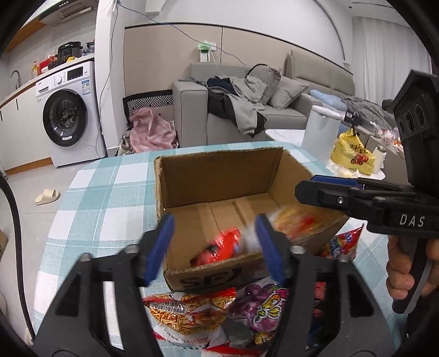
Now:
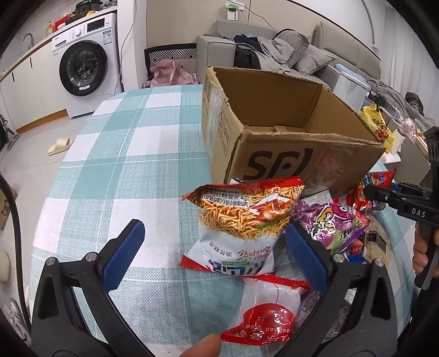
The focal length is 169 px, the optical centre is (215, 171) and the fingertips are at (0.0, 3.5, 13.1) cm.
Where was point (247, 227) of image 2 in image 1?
[183, 329]
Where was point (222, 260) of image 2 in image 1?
[173, 341]
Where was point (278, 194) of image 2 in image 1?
[210, 304]
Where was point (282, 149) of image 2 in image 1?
[207, 274]
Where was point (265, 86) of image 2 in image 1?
[218, 166]
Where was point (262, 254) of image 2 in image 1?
[202, 341]
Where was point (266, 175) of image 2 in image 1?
[202, 284]
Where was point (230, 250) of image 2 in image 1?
[177, 337]
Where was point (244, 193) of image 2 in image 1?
[181, 303]
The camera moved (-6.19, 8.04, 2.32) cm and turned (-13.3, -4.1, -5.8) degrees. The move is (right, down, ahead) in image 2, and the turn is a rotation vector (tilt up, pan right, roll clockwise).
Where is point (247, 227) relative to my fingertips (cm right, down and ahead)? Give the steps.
In image 1: (183, 329)
Lens distortion: too large to triangulate
Depth ≈ 12.3 cm
Right of the camera ≈ 2.5 cm
Down from the camera ≈ 4.3 cm
From the fingertips = (right, down, depth) - fingertips = (2.5, 4.3, 12.3) - (0.0, 3.5, 13.1) = (2.5, 0.8, -0.8) cm
Between the fingers? maybe
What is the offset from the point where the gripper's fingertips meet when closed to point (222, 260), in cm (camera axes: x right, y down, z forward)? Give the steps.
In image 1: (173, 341)
Lens distortion: too large to triangulate
Depth ≈ 13.6 cm
Right of the camera ≈ 0.6 cm
Down from the camera ≈ 7.9 cm
From the fingertips = (right, down, depth) - fingertips = (0.6, 7.9, 13.6) - (0.0, 3.5, 13.1) = (0.6, 4.4, 0.5) cm
Between the fingers? no
